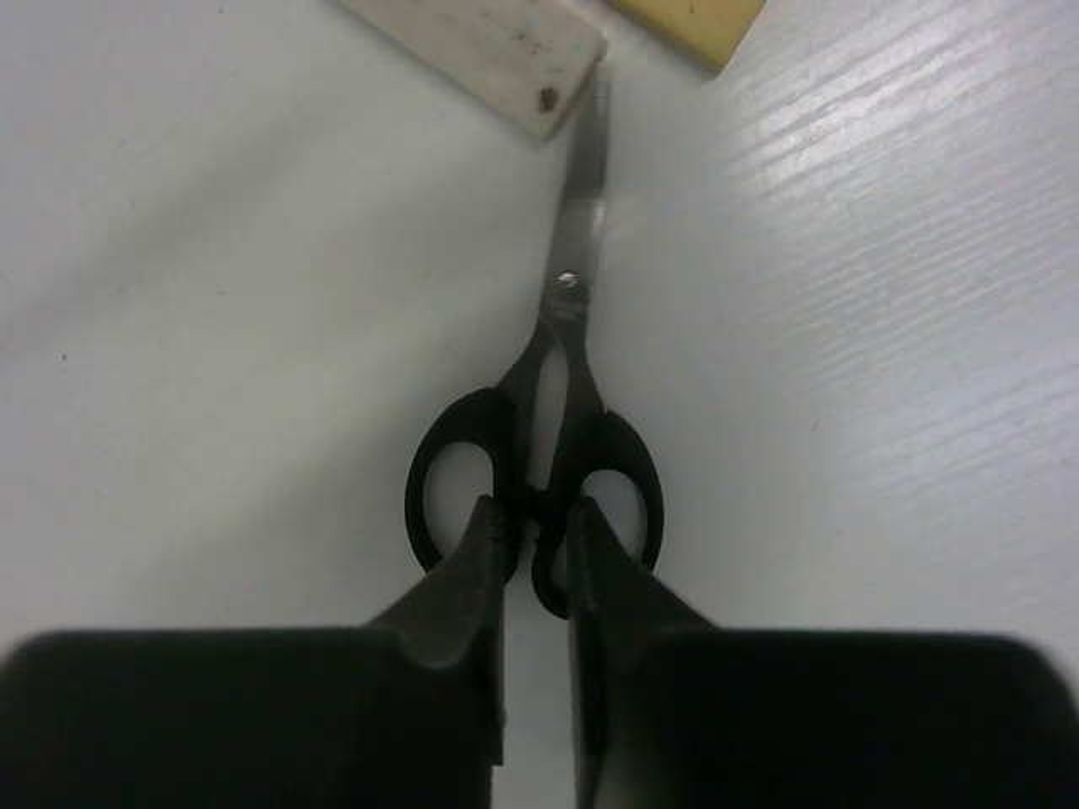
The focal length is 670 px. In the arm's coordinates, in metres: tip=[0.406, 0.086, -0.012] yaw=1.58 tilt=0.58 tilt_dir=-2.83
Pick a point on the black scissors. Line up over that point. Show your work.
Black scissors: at (493, 417)
Where the gripper would land: (538, 513)
Error right in the image ≈ -0.009 m
Error up in the image ≈ 0.022 m
Image right, in the arm's axes = (cos(yaw), sin(yaw)) = (cos(1.58), sin(1.58)) = (-0.009, 1.000)
Image up, in the arm's axes = (-sin(yaw), cos(yaw)) = (-1.000, -0.009)
Move = error right × image right + error up × image up = -0.009 × (-0.009, 1.000) + 0.022 × (-1.000, -0.009) = (-0.022, -0.009) m
Goal = tip + move = (0.406, 0.086) + (-0.022, -0.009) = (0.384, 0.077) m
Length of the move = √((-0.022)² + (-0.009)²) = 0.024 m
Lined up to begin with (within 0.02 m)? 0.024 ≥ 0.02, so no
